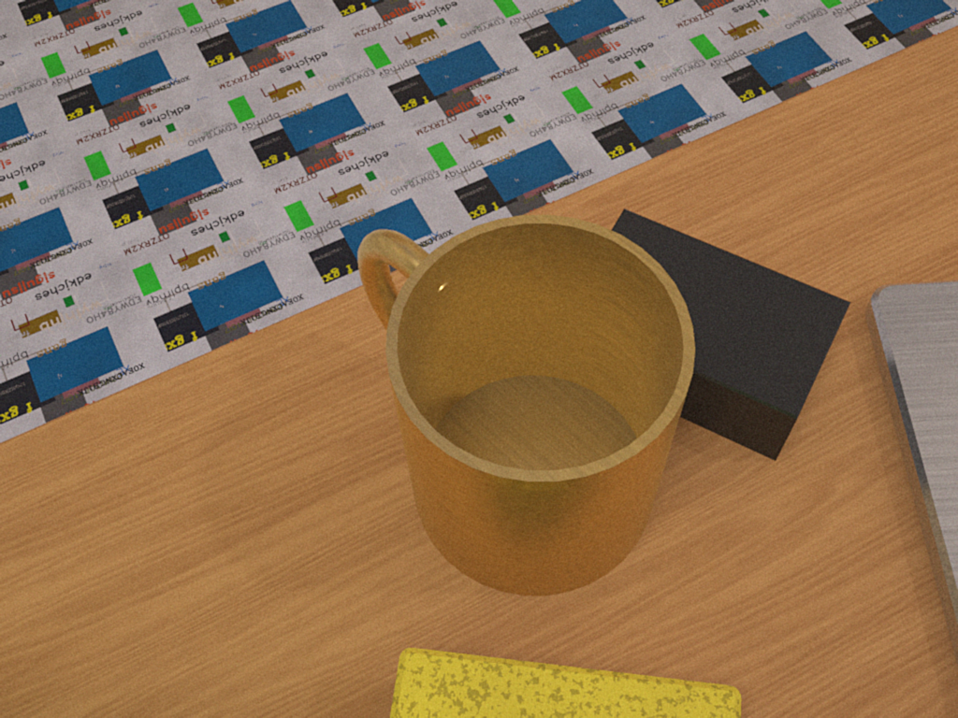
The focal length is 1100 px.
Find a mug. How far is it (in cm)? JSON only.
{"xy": [532, 393], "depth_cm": 38.4}
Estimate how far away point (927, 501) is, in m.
0.353
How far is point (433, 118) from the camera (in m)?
1.268
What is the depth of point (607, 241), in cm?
30.6
